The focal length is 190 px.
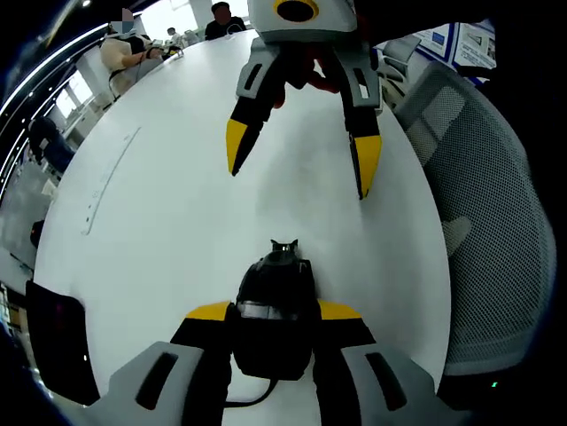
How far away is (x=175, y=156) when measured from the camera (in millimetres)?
266

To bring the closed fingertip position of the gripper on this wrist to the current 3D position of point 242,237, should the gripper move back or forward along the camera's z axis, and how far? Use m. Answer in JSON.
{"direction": "forward", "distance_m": 0.082}

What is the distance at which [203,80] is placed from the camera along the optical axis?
0.42m

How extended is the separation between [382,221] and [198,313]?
196 millimetres

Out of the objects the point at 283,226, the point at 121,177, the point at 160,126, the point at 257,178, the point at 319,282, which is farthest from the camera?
the point at 160,126

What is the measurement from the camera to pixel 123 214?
227mm

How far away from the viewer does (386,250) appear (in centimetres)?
17.6

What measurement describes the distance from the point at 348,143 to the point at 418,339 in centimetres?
26.9

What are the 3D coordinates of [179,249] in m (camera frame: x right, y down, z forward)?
(-0.118, 0.039, 0.196)

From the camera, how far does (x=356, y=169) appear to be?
137 millimetres

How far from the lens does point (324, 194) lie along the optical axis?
209 mm

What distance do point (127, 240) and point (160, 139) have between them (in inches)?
8.24

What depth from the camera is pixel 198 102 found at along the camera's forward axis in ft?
1.13

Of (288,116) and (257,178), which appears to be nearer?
(257,178)

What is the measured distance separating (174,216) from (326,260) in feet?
0.63

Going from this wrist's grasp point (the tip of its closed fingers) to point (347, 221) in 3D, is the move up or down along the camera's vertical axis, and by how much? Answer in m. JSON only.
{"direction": "up", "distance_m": 0.053}

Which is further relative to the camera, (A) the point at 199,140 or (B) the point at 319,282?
(A) the point at 199,140

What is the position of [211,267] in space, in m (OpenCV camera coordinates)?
(-0.073, 0.054, 0.186)

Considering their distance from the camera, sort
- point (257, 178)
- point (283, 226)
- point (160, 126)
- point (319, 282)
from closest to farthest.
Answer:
point (319, 282) → point (283, 226) → point (257, 178) → point (160, 126)

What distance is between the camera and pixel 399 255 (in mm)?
172

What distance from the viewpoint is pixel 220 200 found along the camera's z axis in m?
0.22

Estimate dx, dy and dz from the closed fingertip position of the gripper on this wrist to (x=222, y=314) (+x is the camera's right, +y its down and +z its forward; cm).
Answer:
(-3.4, -0.7, -2.9)

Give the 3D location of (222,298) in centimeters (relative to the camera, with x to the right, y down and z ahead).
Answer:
(-5.8, 8.3, 17.1)

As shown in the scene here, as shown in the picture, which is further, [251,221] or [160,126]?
[160,126]

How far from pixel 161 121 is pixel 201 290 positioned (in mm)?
394

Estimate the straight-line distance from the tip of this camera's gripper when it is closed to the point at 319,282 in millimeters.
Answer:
64

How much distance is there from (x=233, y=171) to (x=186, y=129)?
22.9cm
